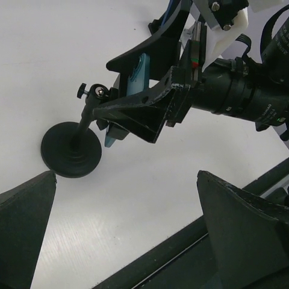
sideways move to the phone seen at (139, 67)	right by 0.5 inches
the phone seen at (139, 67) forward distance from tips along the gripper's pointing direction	6.7 inches
